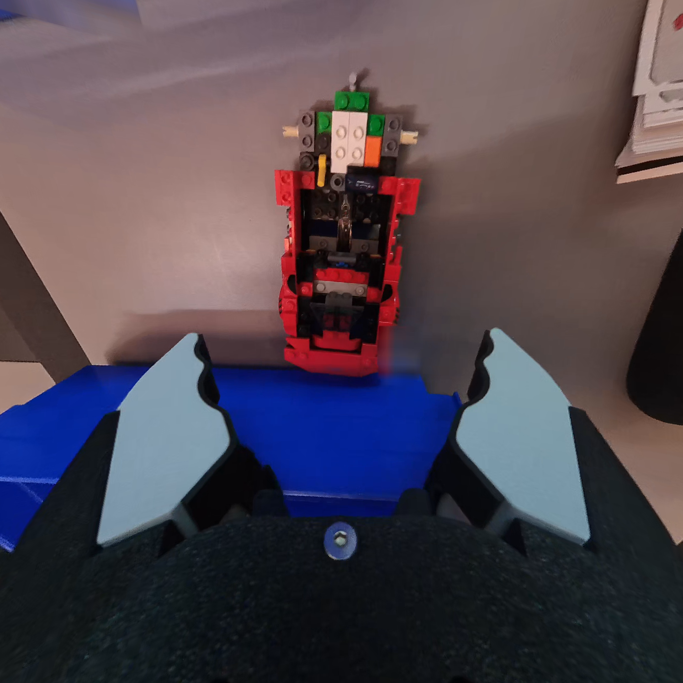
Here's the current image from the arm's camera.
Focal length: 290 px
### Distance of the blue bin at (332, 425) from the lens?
0.163 meters

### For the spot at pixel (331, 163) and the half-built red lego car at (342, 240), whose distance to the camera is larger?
the half-built red lego car at (342, 240)

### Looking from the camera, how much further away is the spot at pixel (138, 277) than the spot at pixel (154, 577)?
0.152 meters

